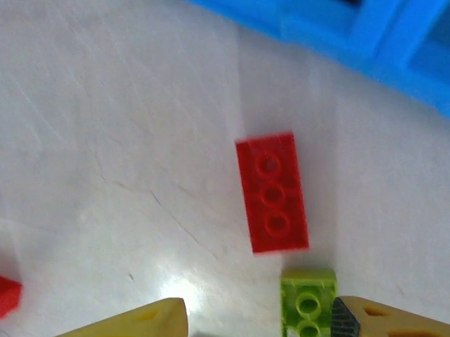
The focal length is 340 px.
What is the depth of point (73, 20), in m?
0.211
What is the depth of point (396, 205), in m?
0.193
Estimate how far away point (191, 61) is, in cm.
20.2
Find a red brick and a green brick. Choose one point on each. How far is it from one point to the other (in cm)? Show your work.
Red brick: pixel (273, 192), depth ~ 18.3 cm
Green brick: pixel (308, 336), depth ~ 18.9 cm
Gap in the image plane ~ 8.4 cm
Depth gap = 18.9 - 18.3 = 0.6 cm
Straight-line distance = sqrt(gap in the image plane**2 + depth gap**2) = sqrt(8.4**2 + 0.6**2) = 8.4 cm
